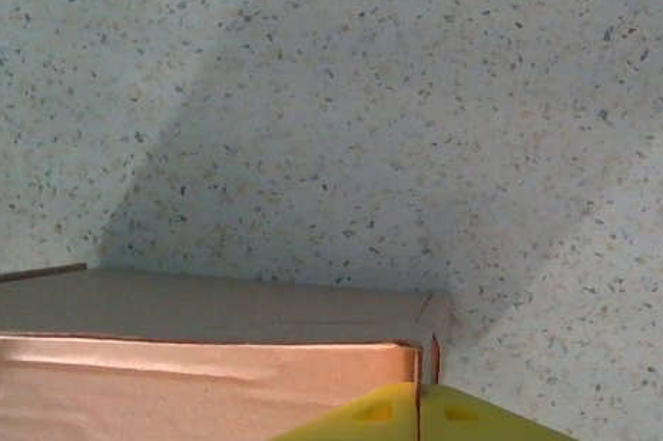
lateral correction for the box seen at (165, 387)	5.4 centimetres left
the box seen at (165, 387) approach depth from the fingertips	2.1 centimetres
